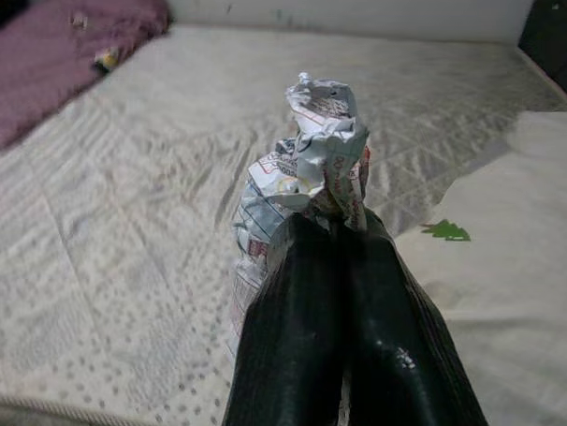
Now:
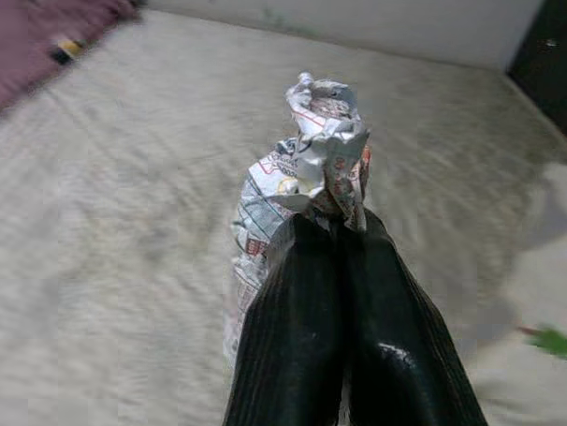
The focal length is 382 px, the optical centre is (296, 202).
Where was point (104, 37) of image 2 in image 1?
[137, 51]
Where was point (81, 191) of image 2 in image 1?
[108, 162]
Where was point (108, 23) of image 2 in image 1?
[141, 39]
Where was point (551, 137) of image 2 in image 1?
[553, 98]
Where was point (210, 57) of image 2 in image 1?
[225, 57]
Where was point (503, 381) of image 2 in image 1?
hidden
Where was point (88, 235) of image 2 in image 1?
[109, 192]
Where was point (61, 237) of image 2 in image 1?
[89, 193]
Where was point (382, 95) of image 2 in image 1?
[379, 75]
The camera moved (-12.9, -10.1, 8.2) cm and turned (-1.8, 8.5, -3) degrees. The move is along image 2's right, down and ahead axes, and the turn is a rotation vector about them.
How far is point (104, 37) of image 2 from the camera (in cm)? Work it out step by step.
Same point in image 1: (137, 51)
Lens distortion: small
Corrected for the turn = (137, 51) rotated by (1.8, -8.5, 3) degrees = (72, 14)
Parallax in x = 72 - 104 = -32 px
Pixels from centre = 72 - 296 = -224 px
Depth = (focal length * move right - pixels from centre * move ahead) / parallax = (382 * (-12.9) - (-224) * 8.2) / (-32) = (-4927.8 - (-1836.8)) / (-32) = -3091 / (-32) = 96.6 cm
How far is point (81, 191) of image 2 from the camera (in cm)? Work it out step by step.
Same point in image 1: (108, 162)
Lens distortion: small
Corrected for the turn = (108, 162) rotated by (1.8, -8.5, 3) degrees = (33, 133)
Parallax in y = 133 - 191 = -58 px
Pixels from centre = 133 - 202 = -69 px
Depth = (focal length * move down - pixels from centre * move ahead) / parallax = (382 * (-10.1) - (-69) * 8.2) / (-58) = (-3858.2 - (-565.8)) / (-58) = -3292.4 / (-58) = 56.8 cm
